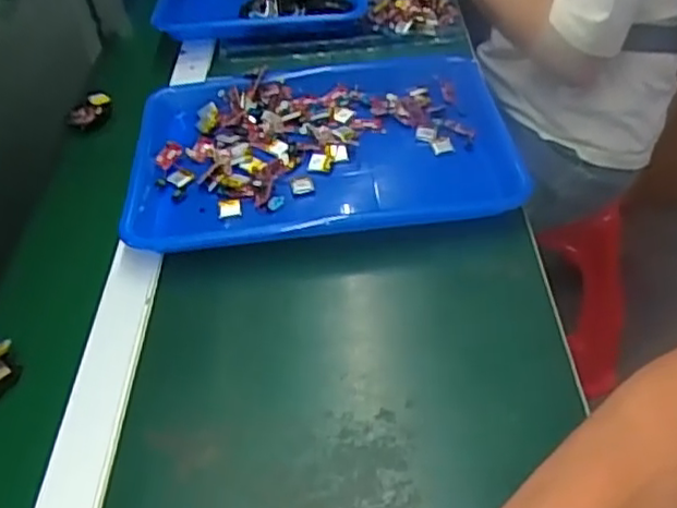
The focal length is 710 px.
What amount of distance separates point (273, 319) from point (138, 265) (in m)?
0.116

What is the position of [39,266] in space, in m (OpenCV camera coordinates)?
(-0.263, 0.011, 0.628)

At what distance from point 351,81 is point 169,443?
0.423 meters

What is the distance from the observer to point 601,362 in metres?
1.272

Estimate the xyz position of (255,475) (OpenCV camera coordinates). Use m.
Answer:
(-0.050, 0.134, 0.431)

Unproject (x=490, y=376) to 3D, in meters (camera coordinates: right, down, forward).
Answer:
(0.102, 0.082, 0.477)

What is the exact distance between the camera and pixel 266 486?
0.424 metres

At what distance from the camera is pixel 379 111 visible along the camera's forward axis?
0.712 metres

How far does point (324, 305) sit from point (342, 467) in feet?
0.463

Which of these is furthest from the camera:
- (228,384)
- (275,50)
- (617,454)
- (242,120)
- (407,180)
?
(275,50)

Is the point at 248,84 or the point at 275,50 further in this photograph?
the point at 275,50

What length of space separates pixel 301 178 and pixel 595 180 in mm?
514

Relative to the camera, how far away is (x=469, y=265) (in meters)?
0.553

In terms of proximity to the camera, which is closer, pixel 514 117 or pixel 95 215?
pixel 95 215

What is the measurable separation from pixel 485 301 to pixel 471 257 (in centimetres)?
4.9

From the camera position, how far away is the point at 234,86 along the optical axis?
0.718 meters

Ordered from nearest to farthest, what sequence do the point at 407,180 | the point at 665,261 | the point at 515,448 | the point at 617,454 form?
the point at 617,454, the point at 515,448, the point at 407,180, the point at 665,261

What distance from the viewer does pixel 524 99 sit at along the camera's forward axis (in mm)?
983

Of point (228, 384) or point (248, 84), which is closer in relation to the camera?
point (228, 384)

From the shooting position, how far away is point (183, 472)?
436mm

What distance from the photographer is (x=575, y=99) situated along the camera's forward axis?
962mm

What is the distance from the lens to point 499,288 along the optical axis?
0.525m

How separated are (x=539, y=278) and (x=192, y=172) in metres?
0.326
